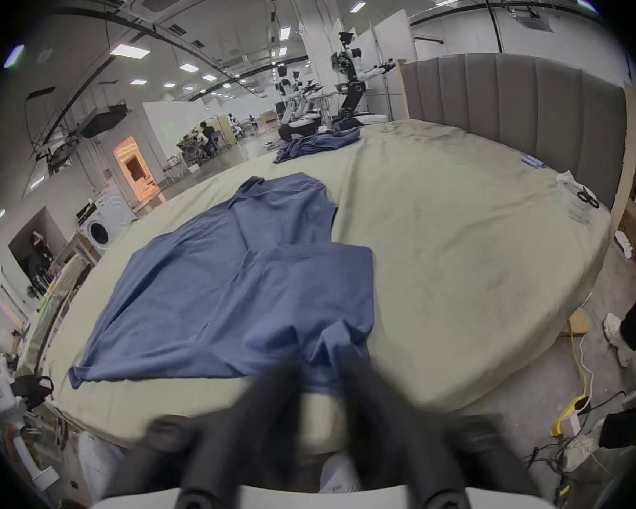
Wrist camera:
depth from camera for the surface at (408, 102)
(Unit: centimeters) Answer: Roughly 91.6 cm from the viewpoint.
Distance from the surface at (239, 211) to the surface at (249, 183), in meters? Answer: About 0.114 m, straight-line.
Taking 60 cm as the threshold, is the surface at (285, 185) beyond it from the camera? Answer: no
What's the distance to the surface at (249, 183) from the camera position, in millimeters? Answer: Approximately 514 mm.
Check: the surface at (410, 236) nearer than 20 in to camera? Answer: yes
